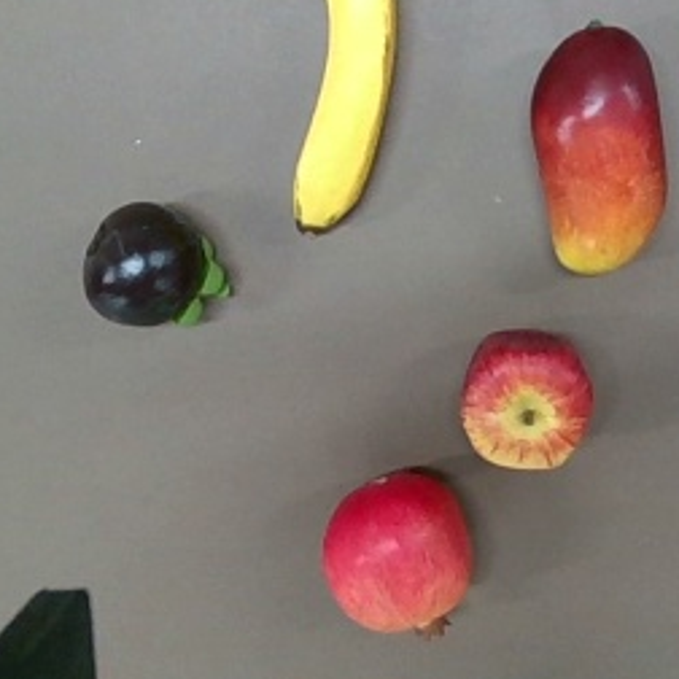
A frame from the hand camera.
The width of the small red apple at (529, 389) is 6.3 centimetres.
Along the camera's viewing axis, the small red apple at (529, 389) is 50.5 centimetres out.
